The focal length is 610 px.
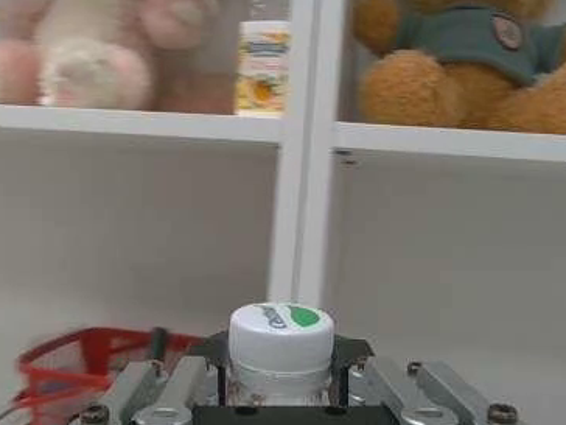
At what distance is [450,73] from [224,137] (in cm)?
20.8

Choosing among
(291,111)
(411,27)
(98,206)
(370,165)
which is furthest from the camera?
(98,206)

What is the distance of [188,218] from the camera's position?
0.702 metres

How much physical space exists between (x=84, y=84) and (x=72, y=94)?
1.4 centimetres

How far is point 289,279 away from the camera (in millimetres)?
448

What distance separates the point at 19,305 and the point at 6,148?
196mm

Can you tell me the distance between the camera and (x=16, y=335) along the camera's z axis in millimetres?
739

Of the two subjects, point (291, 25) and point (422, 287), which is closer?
point (291, 25)

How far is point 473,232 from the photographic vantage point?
0.661 meters

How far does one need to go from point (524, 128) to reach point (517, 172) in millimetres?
84

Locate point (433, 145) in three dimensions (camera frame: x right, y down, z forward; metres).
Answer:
(0.103, -0.046, 0.430)

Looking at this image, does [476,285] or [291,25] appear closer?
[291,25]

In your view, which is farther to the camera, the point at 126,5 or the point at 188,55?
the point at 188,55

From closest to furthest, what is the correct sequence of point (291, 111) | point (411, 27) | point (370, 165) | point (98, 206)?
point (291, 111) → point (411, 27) → point (370, 165) → point (98, 206)

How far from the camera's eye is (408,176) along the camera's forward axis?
0.668 metres

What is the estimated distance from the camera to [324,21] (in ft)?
1.443

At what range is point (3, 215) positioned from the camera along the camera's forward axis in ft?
2.420

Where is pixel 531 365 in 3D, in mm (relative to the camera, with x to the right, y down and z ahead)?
(261, 161, 658)

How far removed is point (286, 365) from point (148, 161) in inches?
22.14

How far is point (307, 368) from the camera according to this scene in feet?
0.588

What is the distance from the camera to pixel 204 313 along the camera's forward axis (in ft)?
2.303

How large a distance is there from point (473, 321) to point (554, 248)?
0.370 feet

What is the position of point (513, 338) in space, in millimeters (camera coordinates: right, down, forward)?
(244, 134, 660)
